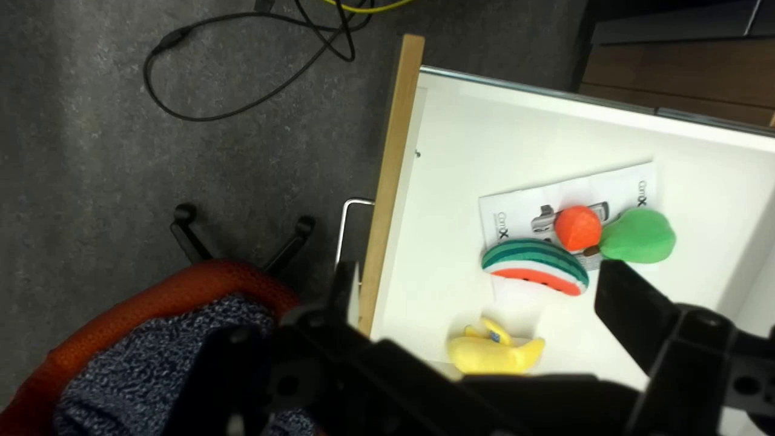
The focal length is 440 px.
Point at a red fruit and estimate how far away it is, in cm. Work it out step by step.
Pixel: (577, 227)
Edge pixels: (556, 235), (599, 220)
Apparent span = √((599 − 556)² + (235 − 220)²) = 46 px
True span ≈ 5.1 cm
Depth = focal length × true span / apparent span = 440 × 5.1 / 46 = 48.8 cm
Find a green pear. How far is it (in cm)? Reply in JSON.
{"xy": [642, 236], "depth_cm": 50.3}
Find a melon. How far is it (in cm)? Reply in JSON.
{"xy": [536, 266], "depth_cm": 51.2}
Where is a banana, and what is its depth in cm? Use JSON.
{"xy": [490, 355], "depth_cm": 57.5}
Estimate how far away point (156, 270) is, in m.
1.366
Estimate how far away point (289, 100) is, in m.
1.187
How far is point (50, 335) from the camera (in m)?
1.457
